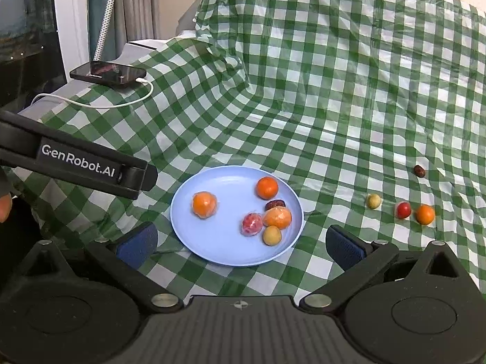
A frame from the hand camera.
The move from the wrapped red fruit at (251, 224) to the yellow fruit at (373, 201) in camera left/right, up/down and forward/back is 0.218 m to the right, 0.019 m up and 0.056 m forward.
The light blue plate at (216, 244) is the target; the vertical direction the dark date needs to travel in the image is down.
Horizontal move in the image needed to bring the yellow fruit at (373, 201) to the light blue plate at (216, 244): left.
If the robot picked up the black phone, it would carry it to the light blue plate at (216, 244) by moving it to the right in the frame.
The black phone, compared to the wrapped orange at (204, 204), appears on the left side in the image.
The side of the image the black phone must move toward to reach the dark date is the right.
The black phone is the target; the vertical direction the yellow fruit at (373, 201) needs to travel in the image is up.
